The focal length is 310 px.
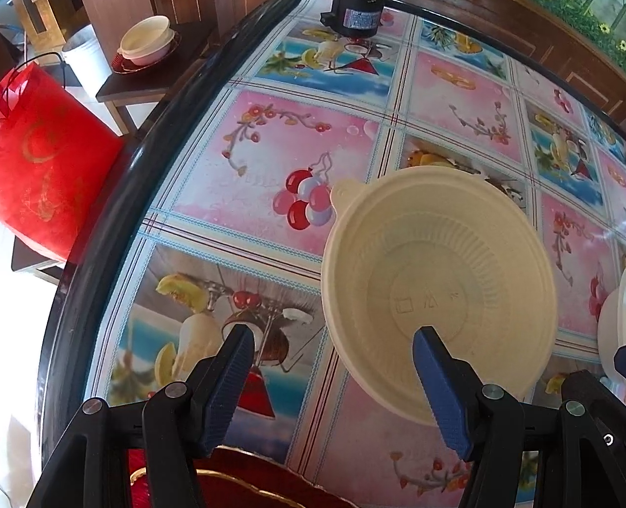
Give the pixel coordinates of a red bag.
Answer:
(34,162)

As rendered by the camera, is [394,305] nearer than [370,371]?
No

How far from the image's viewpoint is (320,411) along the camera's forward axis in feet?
0.525

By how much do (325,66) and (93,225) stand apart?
0.246m

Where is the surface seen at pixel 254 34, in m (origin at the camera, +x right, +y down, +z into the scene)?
(-0.068, -0.238, 0.266)

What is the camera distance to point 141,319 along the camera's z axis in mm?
170

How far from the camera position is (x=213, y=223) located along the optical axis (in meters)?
0.194

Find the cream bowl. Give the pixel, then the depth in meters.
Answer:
(440, 291), 0.186 meters

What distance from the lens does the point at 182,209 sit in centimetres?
19.6

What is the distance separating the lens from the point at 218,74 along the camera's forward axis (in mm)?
239

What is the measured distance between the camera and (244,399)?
0.160m

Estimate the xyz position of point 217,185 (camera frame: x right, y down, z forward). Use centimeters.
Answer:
(-6.7, -4.8, 20.3)

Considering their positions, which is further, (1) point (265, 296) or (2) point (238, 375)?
(1) point (265, 296)

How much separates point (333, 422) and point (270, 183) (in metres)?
0.159

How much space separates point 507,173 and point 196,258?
26.2 centimetres

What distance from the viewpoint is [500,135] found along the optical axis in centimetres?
24.4

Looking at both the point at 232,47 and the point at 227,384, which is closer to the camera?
the point at 227,384

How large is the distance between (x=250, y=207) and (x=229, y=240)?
26 mm

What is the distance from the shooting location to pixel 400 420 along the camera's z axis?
160 millimetres
